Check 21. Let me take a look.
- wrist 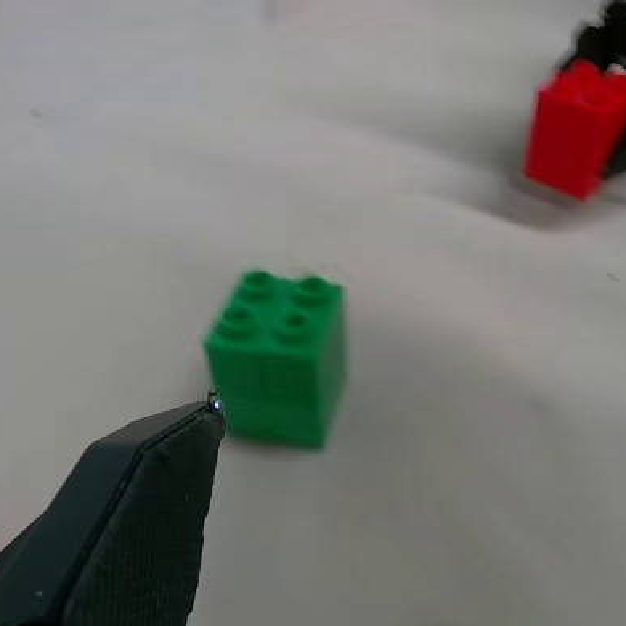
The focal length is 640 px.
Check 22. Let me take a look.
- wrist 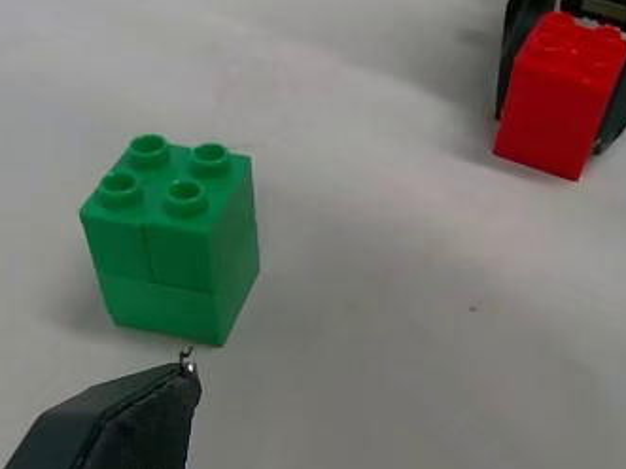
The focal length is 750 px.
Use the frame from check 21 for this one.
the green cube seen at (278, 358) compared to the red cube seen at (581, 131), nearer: The green cube
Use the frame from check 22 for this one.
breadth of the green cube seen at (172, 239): 4 centimetres
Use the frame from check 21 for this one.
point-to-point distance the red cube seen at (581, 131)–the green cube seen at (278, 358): 16 centimetres
